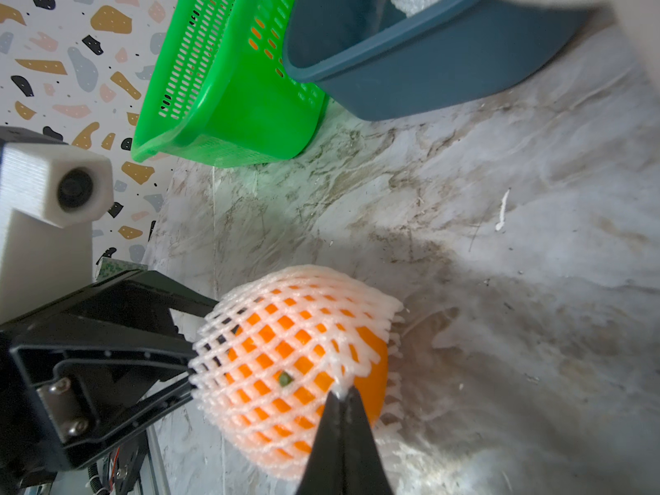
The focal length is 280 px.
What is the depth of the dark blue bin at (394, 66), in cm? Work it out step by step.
Real size ≈ 13.7 cm
Opposite edges: (283, 60), (548, 60)
Size in pixels = 548 - 283 = 265 px
Distance from the camera = focal length × real size / size in pixels = 280 × 13.7 / 265 = 14.5 cm
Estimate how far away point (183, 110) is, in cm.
35.0
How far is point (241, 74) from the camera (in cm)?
17.3
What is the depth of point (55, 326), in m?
0.117
